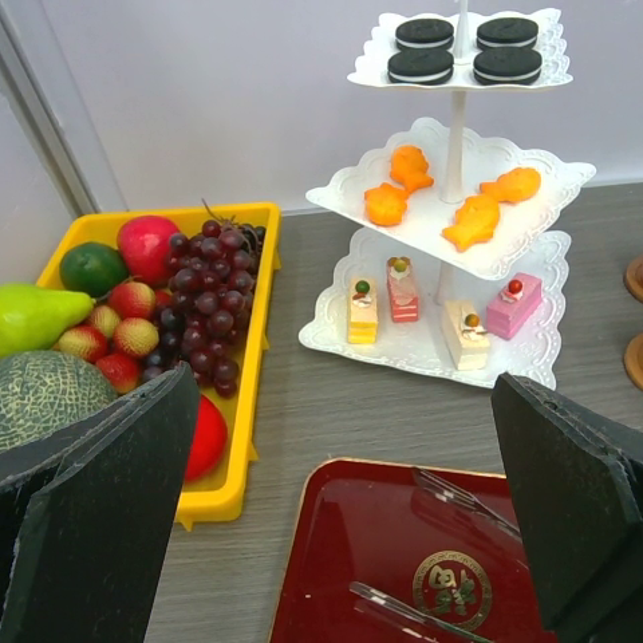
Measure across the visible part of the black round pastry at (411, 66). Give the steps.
Actual span: about 4.3 cm
Opposite edges: (389, 66), (452, 66)
Span in pixels = 452 - 389 = 63 px
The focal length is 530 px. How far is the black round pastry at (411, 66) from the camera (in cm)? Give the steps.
Depth = focal length * actual span / span in pixels = 530 * 4.3 / 63 = 36.2 cm
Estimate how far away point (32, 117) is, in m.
0.596
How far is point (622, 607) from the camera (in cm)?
8.3
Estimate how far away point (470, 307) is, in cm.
51.0
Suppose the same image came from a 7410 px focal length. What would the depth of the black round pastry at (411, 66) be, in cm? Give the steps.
Depth = focal length * actual span / span in pixels = 7410 * 4.3 / 63 = 505.8 cm
